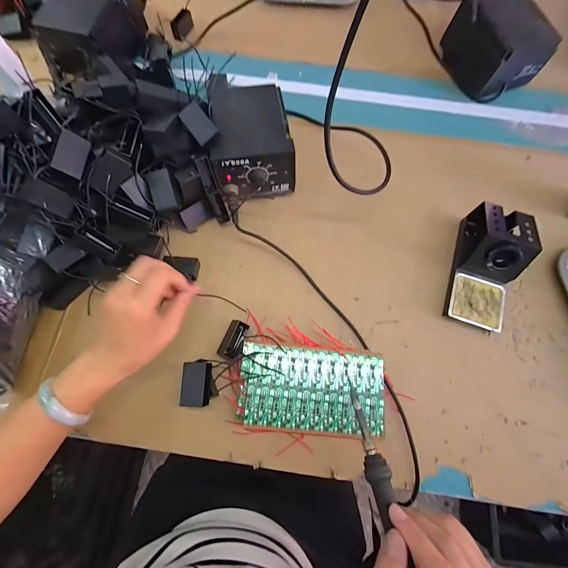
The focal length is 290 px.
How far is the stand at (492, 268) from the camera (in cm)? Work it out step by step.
Endpoints: (518, 211), (479, 328)
Real span ≈ 16.5 cm
Span in pixels = √((518 - 479)² + (328 - 211)²) = 123 px
Depth = focal length · real span / span in pixels = 290 · 16.5 / 123 = 38.9 cm
